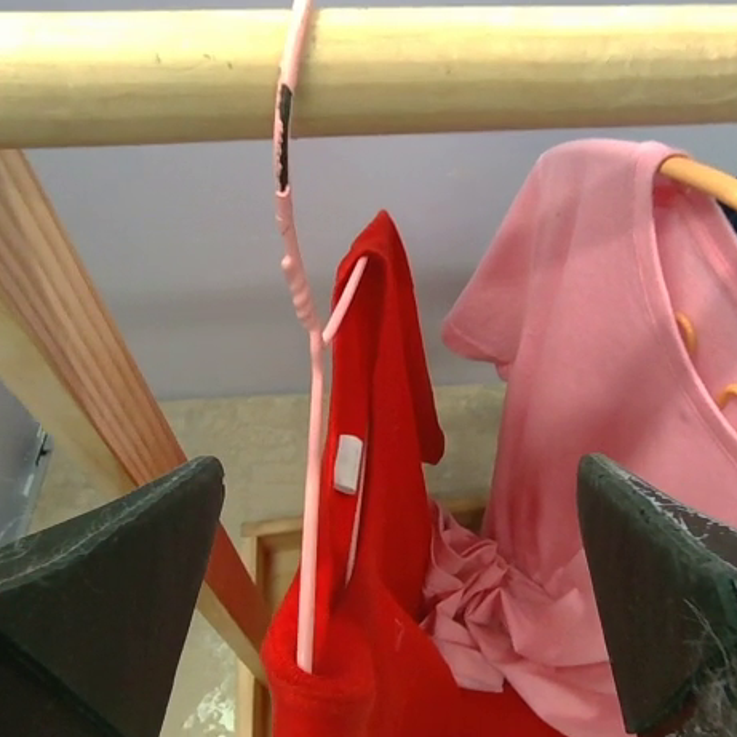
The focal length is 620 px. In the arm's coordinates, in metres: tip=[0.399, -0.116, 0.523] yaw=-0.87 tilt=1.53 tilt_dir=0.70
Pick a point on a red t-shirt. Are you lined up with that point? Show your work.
Red t-shirt: at (405, 701)
Where the gripper would land, going straight down: (396, 688)
Offset right in the picture ≈ 0.006 m
Offset up in the picture ≈ 0.002 m
Picture right, in the arm's axes = (cos(yaw), sin(yaw)) = (cos(-0.87), sin(-0.87)) = (0.645, -0.764)
Picture up, in the arm's axes = (-sin(yaw), cos(yaw)) = (0.764, 0.645)
Move = offset right · picture right + offset up · picture up = 0.006 · (0.645, -0.764) + 0.002 · (0.764, 0.645) = (0.005, -0.003) m
Goal = tip + move = (0.399, -0.116) + (0.005, -0.003) = (0.404, -0.119) m
Length of the move = √(0.005² + (-0.003)²) = 0.006 m
Lined up (within 0.02 m)? 0.006 < 0.02, so yes
